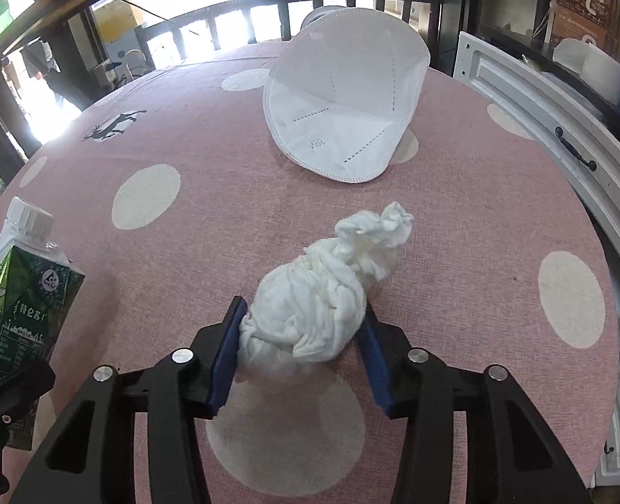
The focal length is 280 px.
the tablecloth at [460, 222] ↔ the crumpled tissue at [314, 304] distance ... 116 millimetres.
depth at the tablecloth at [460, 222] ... 154 millimetres.
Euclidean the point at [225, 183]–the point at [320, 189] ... 68 millimetres.
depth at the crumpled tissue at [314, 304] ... 91 millimetres.
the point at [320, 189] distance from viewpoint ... 176 millimetres.
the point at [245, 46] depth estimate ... 384 millimetres.
